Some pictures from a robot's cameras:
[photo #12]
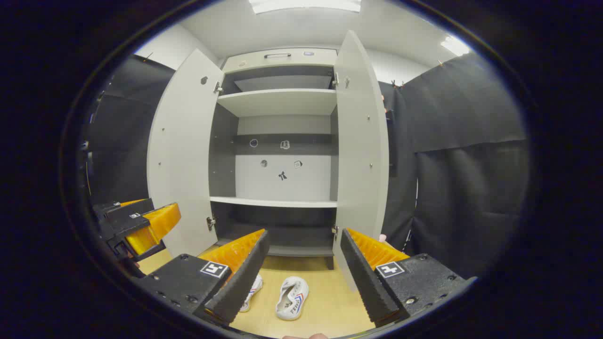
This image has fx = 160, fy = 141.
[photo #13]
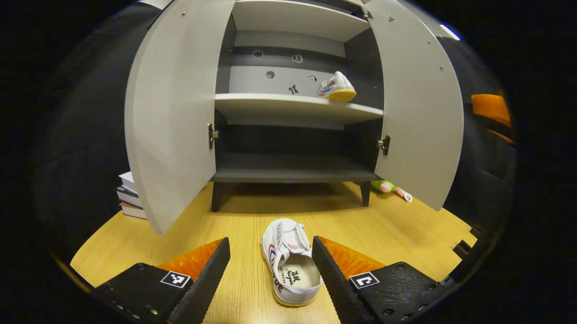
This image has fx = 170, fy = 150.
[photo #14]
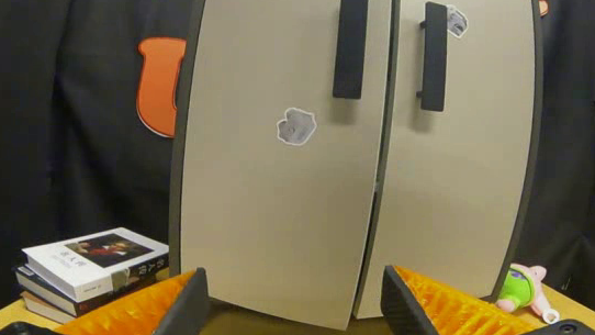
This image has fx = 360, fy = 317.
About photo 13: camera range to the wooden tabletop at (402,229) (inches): 14
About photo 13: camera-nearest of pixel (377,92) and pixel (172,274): pixel (172,274)
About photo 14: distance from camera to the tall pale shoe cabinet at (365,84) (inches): 14
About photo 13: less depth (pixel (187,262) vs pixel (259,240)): pixel (187,262)
